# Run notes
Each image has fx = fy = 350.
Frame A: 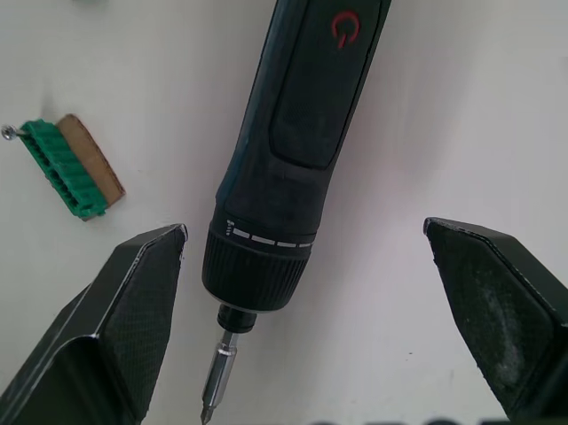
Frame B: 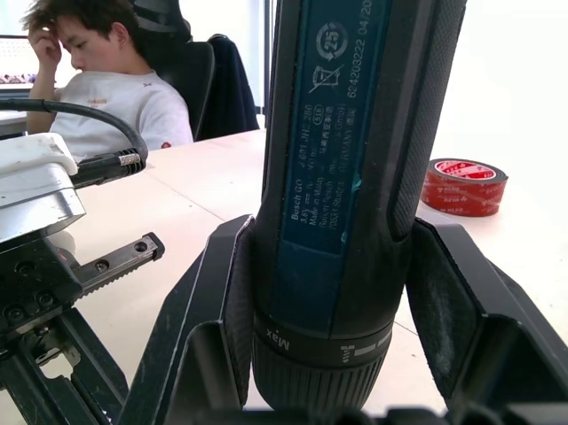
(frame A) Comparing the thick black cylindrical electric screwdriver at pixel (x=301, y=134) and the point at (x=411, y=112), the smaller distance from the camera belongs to the thick black cylindrical electric screwdriver at pixel (x=301, y=134).
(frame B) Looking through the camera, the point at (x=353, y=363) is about 8.4 cm away.
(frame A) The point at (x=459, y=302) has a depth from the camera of 8.6 cm.
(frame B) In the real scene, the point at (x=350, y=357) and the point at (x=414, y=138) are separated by 5.2 cm, point to point.
